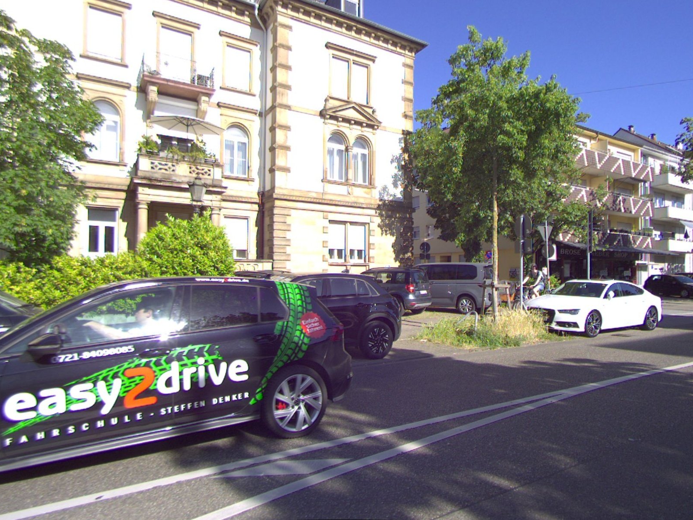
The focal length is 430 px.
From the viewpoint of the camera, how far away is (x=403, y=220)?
861 inches

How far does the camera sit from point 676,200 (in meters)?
40.9

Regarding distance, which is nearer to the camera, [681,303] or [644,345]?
[644,345]

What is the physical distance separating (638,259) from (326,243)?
29.9 metres

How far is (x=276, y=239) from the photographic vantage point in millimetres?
18372

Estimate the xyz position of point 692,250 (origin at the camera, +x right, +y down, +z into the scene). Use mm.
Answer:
(33964, -934, 42050)

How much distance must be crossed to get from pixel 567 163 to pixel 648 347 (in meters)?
4.31

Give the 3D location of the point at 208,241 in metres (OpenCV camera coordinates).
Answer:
(-3.60, -0.45, 11.05)

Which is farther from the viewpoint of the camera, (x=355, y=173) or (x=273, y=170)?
(x=355, y=173)

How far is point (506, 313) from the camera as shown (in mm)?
10311

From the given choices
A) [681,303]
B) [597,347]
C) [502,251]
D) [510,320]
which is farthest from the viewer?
[502,251]

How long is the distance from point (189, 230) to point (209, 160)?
657 centimetres

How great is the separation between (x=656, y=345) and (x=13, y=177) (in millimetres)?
14423

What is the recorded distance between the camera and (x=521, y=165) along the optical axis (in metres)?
11.8

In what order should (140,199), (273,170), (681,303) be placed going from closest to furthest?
(140,199) < (273,170) < (681,303)

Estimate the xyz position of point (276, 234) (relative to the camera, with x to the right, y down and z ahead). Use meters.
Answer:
(-3.02, -1.06, 18.41)

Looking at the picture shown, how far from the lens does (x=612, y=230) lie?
3169cm

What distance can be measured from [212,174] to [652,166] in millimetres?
38954

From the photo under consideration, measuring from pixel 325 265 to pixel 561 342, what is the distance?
11.8m

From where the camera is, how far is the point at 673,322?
42.7 feet

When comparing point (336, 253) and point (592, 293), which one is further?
point (336, 253)

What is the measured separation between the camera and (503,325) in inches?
388

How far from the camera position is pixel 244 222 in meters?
19.3
